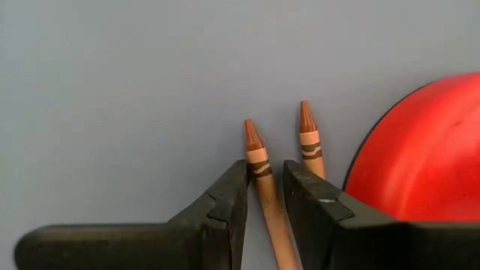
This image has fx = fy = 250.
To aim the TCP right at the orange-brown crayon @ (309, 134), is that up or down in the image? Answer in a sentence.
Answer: The gripper should go up.
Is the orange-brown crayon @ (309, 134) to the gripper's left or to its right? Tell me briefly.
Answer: Right!
